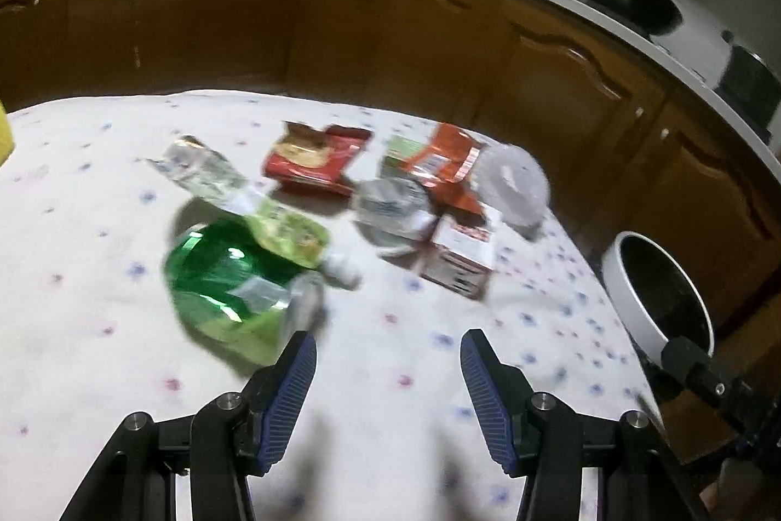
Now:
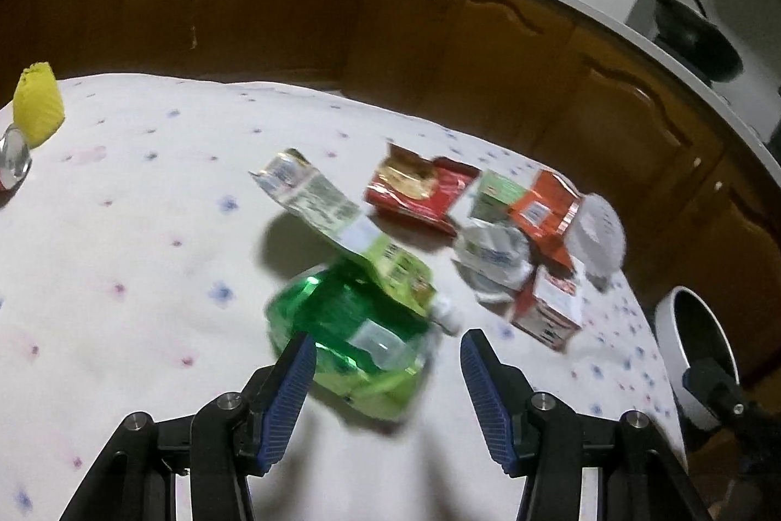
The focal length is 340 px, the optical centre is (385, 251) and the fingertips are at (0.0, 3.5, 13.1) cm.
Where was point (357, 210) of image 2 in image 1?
[245, 180]
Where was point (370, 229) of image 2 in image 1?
[256, 195]
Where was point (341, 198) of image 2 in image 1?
[230, 172]
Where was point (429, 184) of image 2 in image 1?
[324, 152]
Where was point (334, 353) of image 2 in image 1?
[208, 299]
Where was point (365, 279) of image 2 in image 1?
[250, 240]
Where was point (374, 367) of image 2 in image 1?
[247, 311]
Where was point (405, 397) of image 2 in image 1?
[273, 337]
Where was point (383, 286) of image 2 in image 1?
[265, 243]
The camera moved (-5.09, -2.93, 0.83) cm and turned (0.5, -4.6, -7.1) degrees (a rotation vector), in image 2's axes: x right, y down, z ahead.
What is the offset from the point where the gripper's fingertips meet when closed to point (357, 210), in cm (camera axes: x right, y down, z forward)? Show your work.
Match in image 1: (245, 180)
Lens distortion: too large to triangulate
Depth ≈ 20.2 cm
Right of the camera = (x - centre x) · depth / focal length = (357 - 385) · 20.2 / 340 = -1.7 cm
Down from the camera = (y - centre y) · depth / focal length = (210 - 251) · 20.2 / 340 = -2.4 cm
Offset = (right, down, depth) - fingertips = (-1.7, -2.4, 20.2) - (0.0, 3.5, 13.1) = (-1.7, -5.9, 7.1) cm
Between the fingers? no
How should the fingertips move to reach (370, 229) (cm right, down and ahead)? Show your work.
Match in image 1: (256, 195)
Lens distortion: too large to triangulate
Depth ≈ 20.0 cm
Right of the camera = (x - centre x) · depth / focal length = (370 - 385) · 20.0 / 340 = -0.9 cm
Down from the camera = (y - centre y) · depth / focal length = (229 - 251) · 20.0 / 340 = -1.3 cm
Offset = (right, down, depth) - fingertips = (-0.9, -1.3, 20.0) - (0.0, 3.5, 13.1) = (-0.9, -4.8, 6.9) cm
Between the fingers? no
